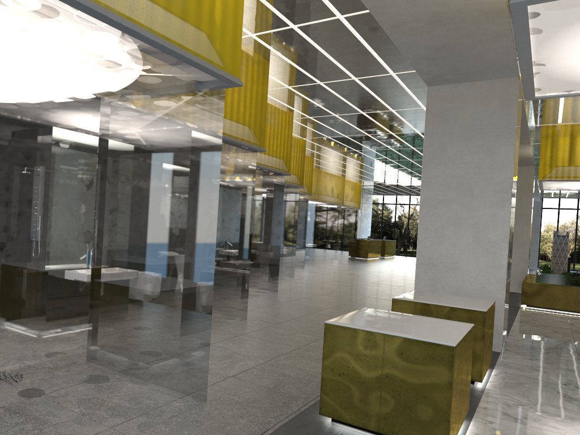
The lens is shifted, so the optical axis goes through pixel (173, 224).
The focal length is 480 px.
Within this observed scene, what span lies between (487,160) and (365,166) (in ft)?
61.4

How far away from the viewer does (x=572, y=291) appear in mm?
15114

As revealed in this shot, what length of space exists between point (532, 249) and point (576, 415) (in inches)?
1557

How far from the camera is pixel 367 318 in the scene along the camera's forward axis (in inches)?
227

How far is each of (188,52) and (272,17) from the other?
440cm

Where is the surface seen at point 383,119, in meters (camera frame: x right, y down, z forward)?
(6.93, -3.47, 15.87)

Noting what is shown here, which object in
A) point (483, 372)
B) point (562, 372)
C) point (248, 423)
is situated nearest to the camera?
point (248, 423)

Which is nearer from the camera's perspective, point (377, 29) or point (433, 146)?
point (377, 29)

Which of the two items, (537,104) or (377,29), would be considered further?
(537,104)

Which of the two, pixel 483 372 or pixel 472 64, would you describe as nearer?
pixel 483 372

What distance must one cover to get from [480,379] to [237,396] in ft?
12.4

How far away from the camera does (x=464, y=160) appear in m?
9.88

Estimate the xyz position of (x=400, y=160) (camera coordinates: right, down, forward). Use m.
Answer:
(11.55, -3.28, 24.44)

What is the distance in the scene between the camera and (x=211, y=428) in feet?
16.8

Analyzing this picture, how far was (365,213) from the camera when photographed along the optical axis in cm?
4694

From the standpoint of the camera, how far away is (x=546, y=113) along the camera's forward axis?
13.9m

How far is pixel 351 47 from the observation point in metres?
9.83

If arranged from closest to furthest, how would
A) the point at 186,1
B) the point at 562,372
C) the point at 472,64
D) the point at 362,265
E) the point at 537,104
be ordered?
the point at 186,1 < the point at 562,372 < the point at 472,64 < the point at 537,104 < the point at 362,265

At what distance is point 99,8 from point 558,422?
7.03 metres

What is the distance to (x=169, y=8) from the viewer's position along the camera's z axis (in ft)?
15.6

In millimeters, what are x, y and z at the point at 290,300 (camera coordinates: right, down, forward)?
(3506, 2246, 14361)

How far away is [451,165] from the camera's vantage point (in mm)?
10022

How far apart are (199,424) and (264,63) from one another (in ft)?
27.1
